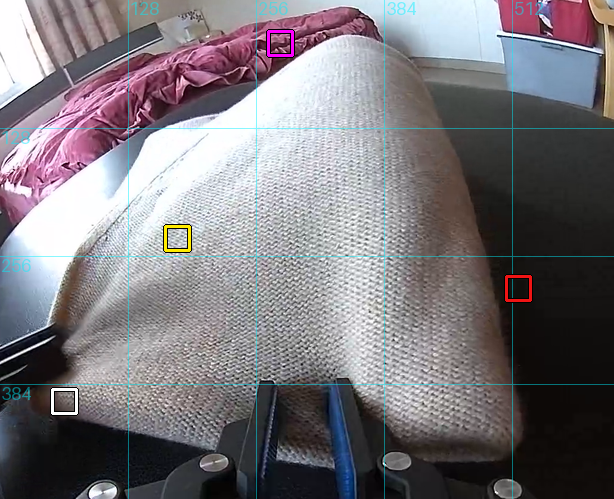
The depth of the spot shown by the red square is 151 mm.
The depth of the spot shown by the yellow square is 152 mm.
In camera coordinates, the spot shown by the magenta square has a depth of 1214 mm.
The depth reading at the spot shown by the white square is 129 mm.
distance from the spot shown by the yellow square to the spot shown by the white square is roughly 93 mm
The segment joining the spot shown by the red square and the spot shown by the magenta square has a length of 1341 mm.
